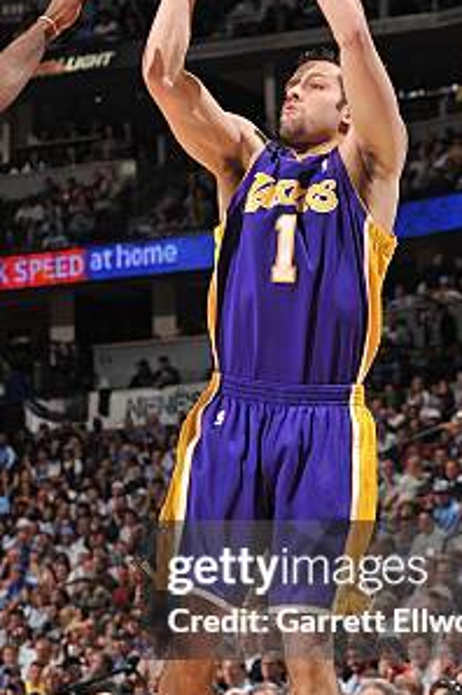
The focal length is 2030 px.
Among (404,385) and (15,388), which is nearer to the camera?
(404,385)

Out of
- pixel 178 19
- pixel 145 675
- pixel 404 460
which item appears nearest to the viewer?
pixel 178 19

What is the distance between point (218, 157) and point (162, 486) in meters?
17.5

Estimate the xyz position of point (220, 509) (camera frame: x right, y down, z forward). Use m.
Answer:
(-0.03, 0.47, 5.91)

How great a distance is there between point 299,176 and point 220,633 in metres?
1.39

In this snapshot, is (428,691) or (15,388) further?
(15,388)

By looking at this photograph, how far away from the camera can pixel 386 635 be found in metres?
12.9

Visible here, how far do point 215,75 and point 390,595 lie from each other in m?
22.5

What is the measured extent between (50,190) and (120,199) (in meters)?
1.86

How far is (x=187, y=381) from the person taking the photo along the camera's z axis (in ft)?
101

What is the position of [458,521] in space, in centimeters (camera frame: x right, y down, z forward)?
(182, 139, 1620)

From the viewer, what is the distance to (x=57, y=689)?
16.1m

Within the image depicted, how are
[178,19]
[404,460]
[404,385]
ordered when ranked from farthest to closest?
[404,385] → [404,460] → [178,19]

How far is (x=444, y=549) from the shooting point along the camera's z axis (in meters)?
14.2

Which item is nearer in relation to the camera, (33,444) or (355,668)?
(355,668)

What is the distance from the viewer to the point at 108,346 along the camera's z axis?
3318 centimetres

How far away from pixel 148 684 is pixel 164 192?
19306 mm

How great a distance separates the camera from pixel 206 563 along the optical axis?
19.2 feet

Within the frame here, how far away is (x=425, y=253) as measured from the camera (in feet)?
101

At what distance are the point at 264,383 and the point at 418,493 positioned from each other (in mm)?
12747

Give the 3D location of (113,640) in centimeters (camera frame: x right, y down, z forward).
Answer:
(-100, 249, 1724)

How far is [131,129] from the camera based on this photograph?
119 ft

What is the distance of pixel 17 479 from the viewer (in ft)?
87.2
